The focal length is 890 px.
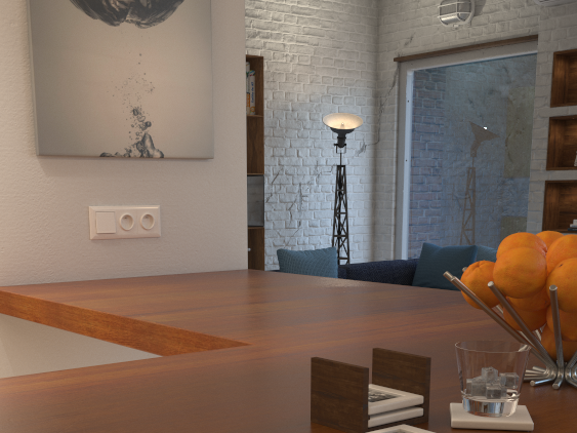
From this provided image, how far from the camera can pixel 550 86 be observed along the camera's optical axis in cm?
679

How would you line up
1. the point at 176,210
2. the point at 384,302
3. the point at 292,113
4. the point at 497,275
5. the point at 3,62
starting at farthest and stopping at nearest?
the point at 292,113, the point at 176,210, the point at 3,62, the point at 384,302, the point at 497,275

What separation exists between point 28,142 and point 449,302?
1393mm

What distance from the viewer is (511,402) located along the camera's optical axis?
1.07m

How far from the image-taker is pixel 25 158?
2.83 m

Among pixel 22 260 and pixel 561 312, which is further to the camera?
pixel 22 260

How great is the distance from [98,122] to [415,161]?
548cm

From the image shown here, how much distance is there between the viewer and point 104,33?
9.77 ft

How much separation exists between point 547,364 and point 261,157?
583 centimetres

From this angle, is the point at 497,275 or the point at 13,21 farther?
the point at 13,21

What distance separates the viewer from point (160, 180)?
10.3ft

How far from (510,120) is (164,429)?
6674 millimetres

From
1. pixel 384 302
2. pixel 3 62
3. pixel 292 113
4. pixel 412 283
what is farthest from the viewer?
pixel 292 113

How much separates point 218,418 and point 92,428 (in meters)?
0.16

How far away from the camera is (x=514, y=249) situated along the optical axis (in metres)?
1.24

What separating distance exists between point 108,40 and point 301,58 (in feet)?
16.3

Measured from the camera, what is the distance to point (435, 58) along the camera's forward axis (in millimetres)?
7917

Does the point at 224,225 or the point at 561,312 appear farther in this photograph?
the point at 224,225

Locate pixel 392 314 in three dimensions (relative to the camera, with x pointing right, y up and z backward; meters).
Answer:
(0.24, -0.23, -2.10)

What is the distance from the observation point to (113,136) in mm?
2997

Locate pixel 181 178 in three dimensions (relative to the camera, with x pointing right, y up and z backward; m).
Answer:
(-0.37, 0.13, -3.19)

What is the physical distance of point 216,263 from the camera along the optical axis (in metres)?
3.29

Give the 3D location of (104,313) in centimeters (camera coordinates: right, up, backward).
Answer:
(-45, -23, -216)
